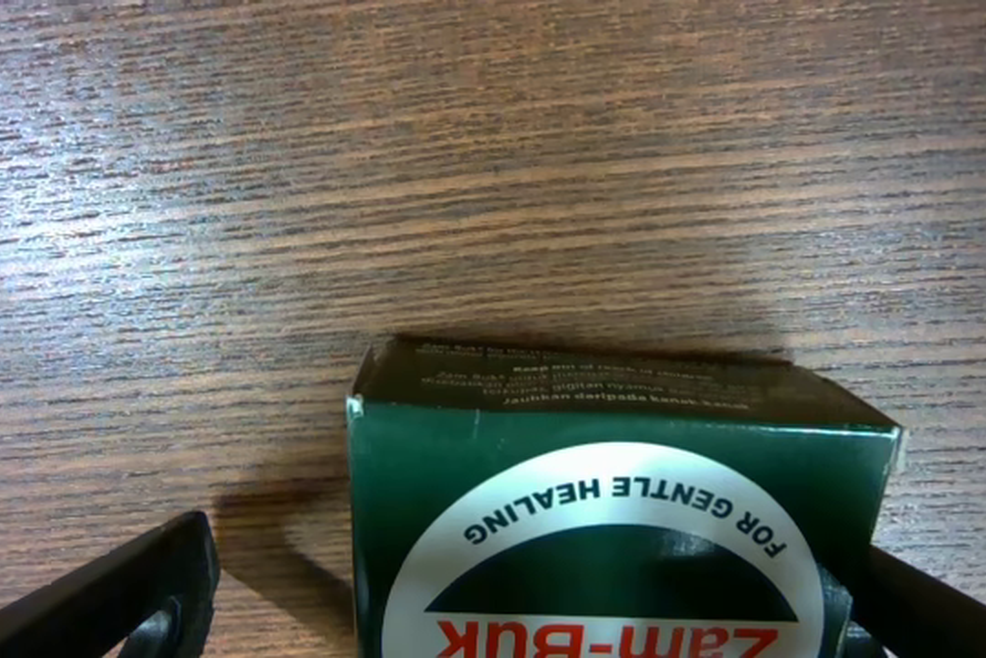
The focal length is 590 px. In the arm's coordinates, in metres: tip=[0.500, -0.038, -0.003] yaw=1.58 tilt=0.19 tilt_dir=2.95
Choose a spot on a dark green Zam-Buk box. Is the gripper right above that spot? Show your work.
Dark green Zam-Buk box: pixel (610, 456)
Where the gripper would land: (512, 544)
Error right in the picture ≈ 0.010 m
Error up in the picture ≈ 0.026 m
Picture right, in the arm's axes = (cos(yaw), sin(yaw)) = (cos(1.58), sin(1.58)) = (-0.009, 1.000)
Picture up, in the arm's axes = (-sin(yaw), cos(yaw)) = (-1.000, -0.009)
Move = error right * picture right + error up * picture up = 0.010 * (-0.009, 1.000) + 0.026 * (-1.000, -0.009) = (-0.026, 0.010) m
Target = tip + move = (0.500, -0.038) + (-0.026, 0.010) = (0.474, -0.028) m
Length of the move = sqrt((-0.026)^2 + 0.010^2) = 0.028 m
Lined up (within 0.02 m)? 0.028 >= 0.02, so no
